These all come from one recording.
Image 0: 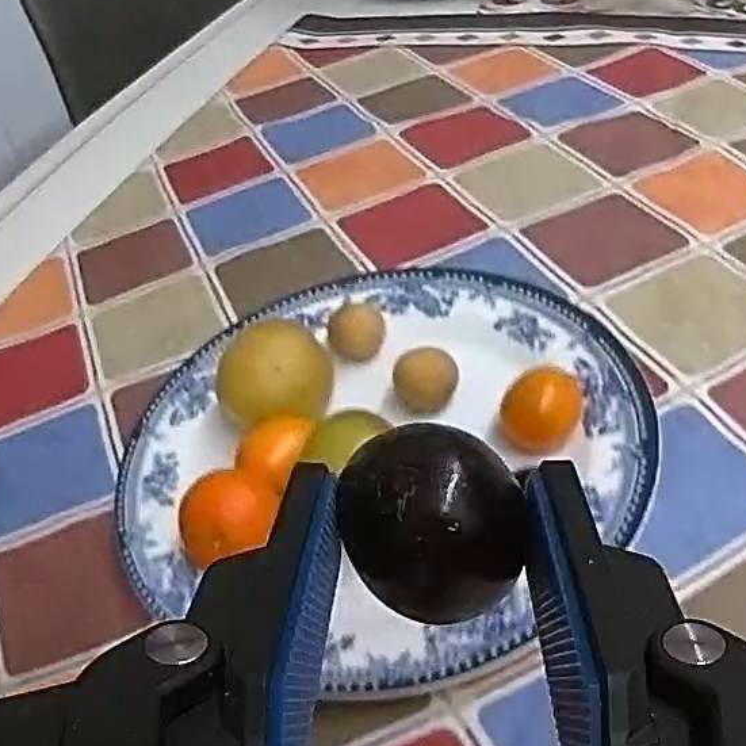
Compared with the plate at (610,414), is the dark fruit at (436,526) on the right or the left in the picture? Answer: Left
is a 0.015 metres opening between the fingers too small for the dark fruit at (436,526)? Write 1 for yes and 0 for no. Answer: 1
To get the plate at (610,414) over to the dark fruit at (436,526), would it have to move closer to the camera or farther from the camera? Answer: Closer
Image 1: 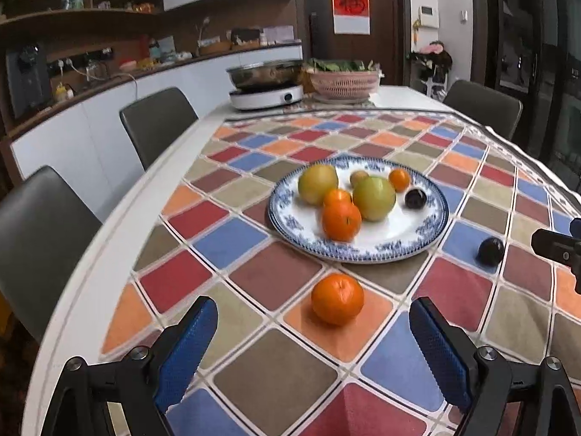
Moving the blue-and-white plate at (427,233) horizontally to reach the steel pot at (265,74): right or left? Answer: Left
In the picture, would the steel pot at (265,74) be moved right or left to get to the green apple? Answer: Right
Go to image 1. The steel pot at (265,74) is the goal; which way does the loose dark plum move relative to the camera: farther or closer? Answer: Farther
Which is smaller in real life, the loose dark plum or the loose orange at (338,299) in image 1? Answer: The loose dark plum
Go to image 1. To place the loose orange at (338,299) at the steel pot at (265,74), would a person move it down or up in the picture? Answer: Up
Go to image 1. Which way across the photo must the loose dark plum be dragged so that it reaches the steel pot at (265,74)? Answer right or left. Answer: Left
